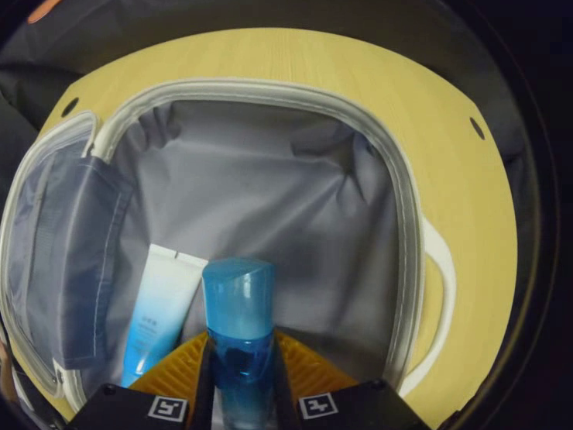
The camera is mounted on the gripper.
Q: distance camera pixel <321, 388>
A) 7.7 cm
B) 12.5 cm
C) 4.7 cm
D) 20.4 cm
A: A)
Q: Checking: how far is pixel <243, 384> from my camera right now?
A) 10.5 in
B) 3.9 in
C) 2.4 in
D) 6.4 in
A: B)
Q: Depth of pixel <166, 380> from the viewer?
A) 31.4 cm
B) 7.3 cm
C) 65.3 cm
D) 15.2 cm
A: B)
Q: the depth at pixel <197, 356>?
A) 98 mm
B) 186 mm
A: A)
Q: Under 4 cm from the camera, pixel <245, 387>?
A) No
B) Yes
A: A)
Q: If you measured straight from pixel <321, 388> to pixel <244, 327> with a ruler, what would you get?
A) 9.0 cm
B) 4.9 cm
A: B)
